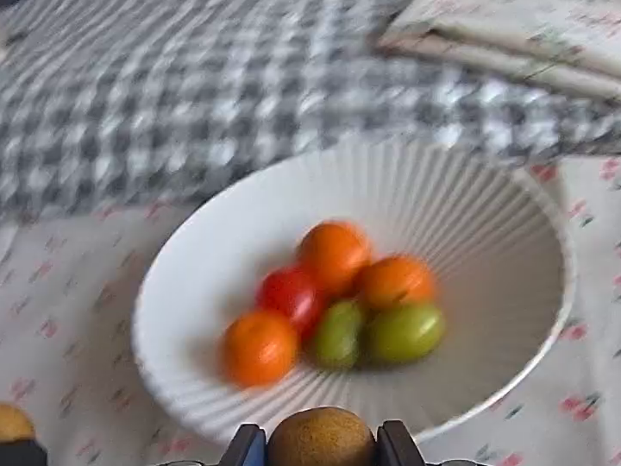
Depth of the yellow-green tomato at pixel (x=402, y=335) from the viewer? 28.7 cm.
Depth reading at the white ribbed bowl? 33.0 cm.
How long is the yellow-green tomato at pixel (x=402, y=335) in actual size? 3.7 cm.
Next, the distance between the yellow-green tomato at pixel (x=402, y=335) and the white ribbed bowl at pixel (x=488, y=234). 8.3 cm.
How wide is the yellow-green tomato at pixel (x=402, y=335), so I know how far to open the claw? 2.6 cm.
